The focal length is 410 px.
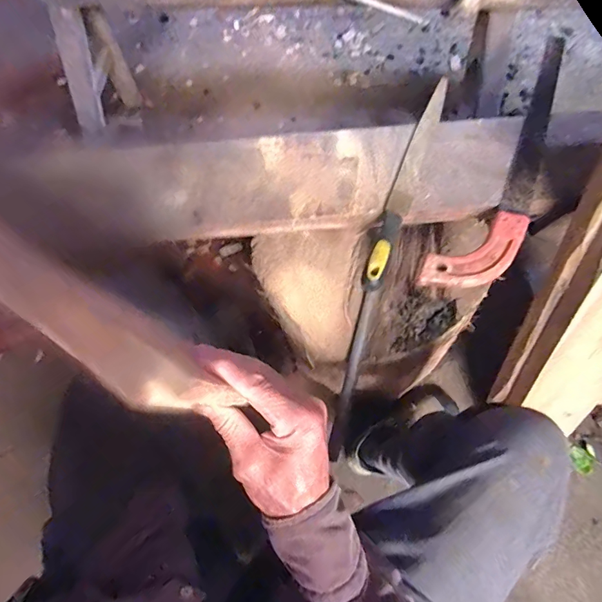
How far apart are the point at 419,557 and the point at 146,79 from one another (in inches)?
56.52

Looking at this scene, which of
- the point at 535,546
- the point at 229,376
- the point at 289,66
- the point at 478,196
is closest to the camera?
the point at 229,376

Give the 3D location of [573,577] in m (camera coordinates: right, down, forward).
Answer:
(0.521, 0.528, 0.792)

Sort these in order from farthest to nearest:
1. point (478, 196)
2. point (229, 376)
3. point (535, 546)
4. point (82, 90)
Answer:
point (82, 90) > point (478, 196) > point (535, 546) > point (229, 376)

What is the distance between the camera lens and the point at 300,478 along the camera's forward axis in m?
0.29

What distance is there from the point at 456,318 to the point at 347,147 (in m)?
0.28

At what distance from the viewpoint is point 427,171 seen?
1.820 feet

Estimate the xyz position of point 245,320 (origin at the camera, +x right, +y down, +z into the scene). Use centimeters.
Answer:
(-13.7, 4.7, 101.8)

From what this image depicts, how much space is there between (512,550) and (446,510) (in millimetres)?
67

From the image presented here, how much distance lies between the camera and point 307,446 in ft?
0.95

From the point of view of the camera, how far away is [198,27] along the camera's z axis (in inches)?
54.10

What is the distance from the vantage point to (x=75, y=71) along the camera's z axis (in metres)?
0.91

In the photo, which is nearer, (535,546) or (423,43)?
(535,546)

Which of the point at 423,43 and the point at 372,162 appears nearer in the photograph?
the point at 372,162

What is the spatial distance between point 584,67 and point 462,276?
1.25 m

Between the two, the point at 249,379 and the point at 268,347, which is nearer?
the point at 249,379

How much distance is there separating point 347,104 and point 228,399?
1.18 metres

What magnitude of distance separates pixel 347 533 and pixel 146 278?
891 millimetres

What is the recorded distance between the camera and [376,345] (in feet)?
2.17

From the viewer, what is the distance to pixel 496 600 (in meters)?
0.40

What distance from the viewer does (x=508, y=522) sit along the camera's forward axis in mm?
397

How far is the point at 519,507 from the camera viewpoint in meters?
0.40

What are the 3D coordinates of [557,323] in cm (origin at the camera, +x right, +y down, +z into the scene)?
(35.9, 3.2, 57.9)
